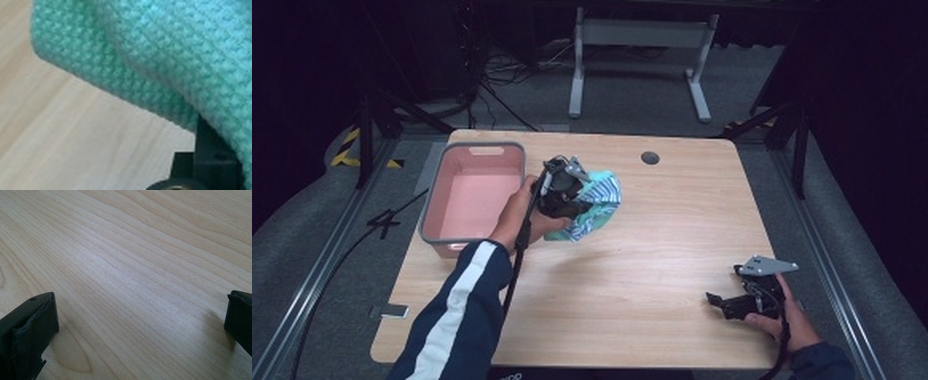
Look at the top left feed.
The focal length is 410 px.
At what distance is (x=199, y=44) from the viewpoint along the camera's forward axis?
0.08m

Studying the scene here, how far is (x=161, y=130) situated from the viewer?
265 millimetres

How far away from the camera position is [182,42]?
87 millimetres

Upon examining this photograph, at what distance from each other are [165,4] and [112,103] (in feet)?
0.64

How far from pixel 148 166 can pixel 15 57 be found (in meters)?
0.13

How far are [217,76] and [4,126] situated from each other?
24.0 cm

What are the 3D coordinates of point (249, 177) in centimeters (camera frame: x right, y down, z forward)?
(2.4, 1.6, 7.9)

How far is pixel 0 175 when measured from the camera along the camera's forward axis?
0.936 ft

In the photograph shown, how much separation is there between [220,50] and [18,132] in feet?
0.77

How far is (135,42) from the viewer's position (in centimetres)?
9.5

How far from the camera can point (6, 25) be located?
33.9 centimetres

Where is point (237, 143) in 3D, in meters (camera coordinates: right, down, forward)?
(0.022, 0.010, 0.081)

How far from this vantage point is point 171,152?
0.26 m

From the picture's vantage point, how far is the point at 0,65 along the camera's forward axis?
32.4cm

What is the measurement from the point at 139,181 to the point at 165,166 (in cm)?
1.9

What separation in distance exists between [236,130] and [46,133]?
22.1 cm

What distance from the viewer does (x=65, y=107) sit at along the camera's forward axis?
293 mm

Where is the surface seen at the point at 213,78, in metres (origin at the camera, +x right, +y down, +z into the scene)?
(0.018, -0.003, 0.082)
